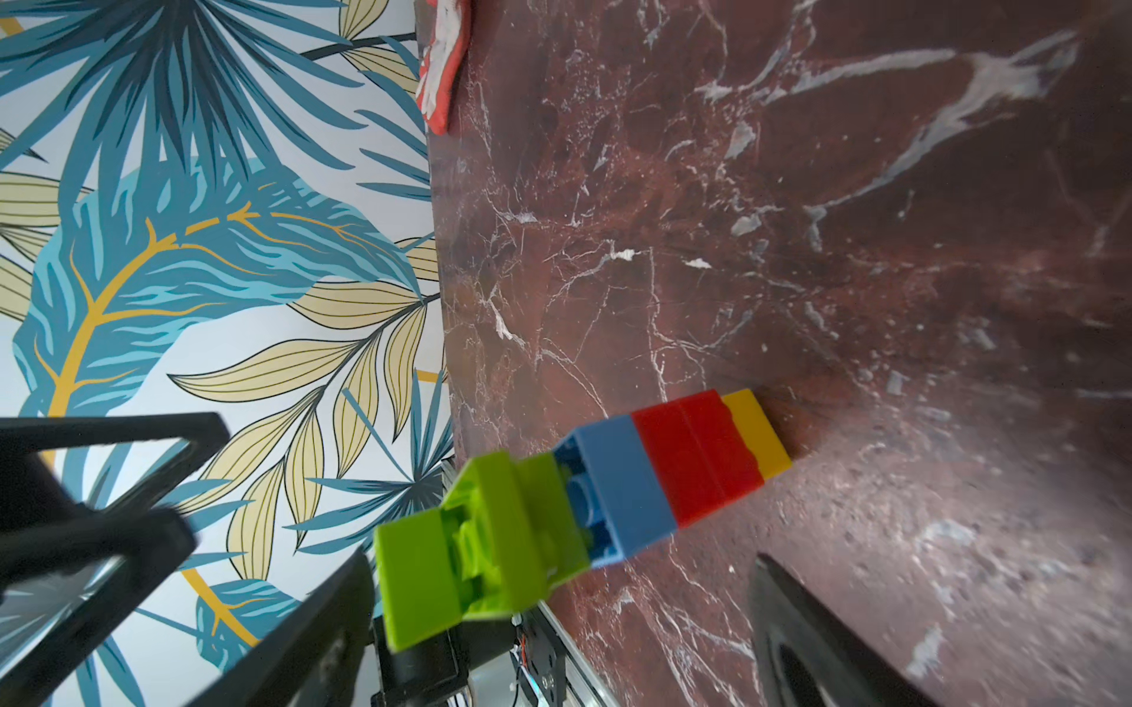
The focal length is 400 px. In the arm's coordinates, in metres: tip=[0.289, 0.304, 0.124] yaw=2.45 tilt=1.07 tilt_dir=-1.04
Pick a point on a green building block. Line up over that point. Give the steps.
Green building block: at (473, 558)
Going straight down, the gripper lands at: (606, 554)
Offset right in the picture: about -0.022 m
Offset up in the picture: about -0.005 m
Picture right, in the arm's axes = (cos(yaw), sin(yaw)) = (cos(2.45), sin(2.45)) = (-0.770, 0.638)
Picture up, in the arm's axes = (-sin(yaw), cos(yaw)) = (-0.638, -0.770)
Move = offset right * picture right + offset up * picture up = -0.022 * (-0.770, 0.638) + (-0.005) * (-0.638, -0.770) = (0.020, -0.010) m
New position = tip + move = (0.289, 0.304) + (0.020, -0.010) = (0.309, 0.294) m
Length of the move = sqrt(0.020^2 + (-0.010)^2) = 0.022 m
Lined up to begin with (within 0.02 m)? 0.022 >= 0.02, so no
